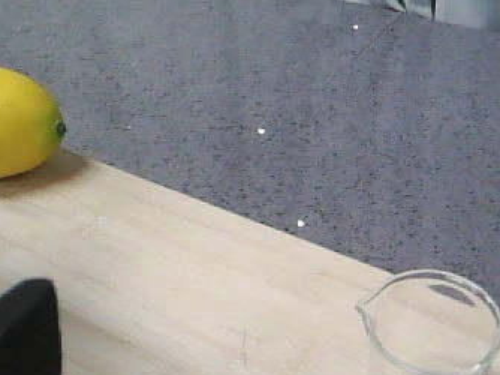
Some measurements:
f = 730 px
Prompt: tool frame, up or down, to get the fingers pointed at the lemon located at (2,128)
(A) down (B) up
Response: A

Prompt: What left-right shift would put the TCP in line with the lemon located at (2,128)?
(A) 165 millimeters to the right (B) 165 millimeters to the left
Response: B

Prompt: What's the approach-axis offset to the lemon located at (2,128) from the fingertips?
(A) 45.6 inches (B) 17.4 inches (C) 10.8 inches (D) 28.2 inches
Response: C

